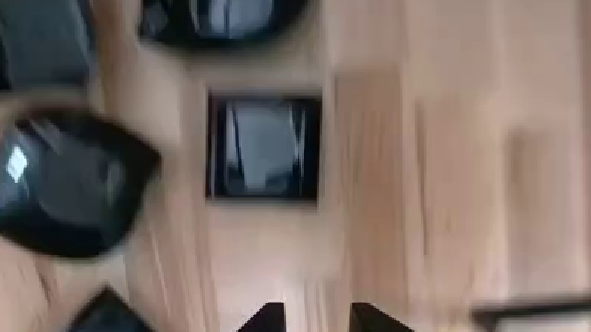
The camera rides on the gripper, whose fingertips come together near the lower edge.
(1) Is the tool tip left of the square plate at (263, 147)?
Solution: No.
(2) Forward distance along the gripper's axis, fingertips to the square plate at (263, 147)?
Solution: About 177 millimeters.
